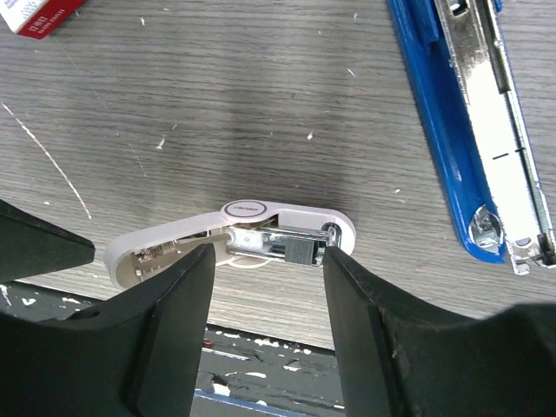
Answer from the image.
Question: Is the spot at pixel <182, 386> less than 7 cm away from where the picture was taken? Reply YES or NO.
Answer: NO

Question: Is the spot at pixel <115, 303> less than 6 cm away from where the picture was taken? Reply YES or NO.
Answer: NO

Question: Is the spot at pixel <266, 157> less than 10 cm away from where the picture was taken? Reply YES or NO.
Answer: NO

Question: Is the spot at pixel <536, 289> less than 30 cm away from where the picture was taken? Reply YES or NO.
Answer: YES

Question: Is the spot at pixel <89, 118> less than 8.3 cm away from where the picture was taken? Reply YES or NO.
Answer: NO

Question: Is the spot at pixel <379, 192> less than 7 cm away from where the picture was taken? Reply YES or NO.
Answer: NO

